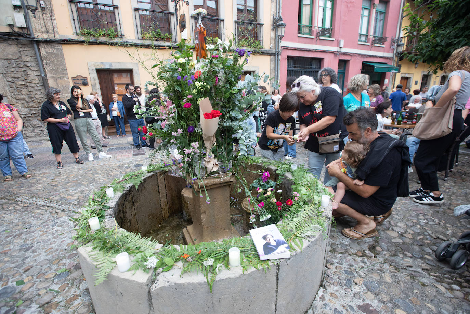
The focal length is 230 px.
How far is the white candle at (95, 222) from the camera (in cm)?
165.9
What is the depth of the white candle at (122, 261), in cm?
133.6
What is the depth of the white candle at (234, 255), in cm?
136.2
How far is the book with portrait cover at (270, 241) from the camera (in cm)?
150.3
